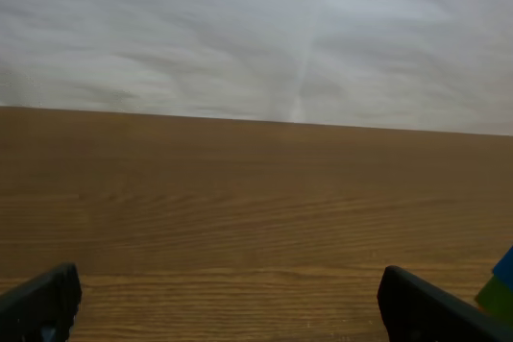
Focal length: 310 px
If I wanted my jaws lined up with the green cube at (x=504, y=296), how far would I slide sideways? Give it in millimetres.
right: 196 millimetres
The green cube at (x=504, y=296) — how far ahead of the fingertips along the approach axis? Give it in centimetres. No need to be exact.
9 centimetres
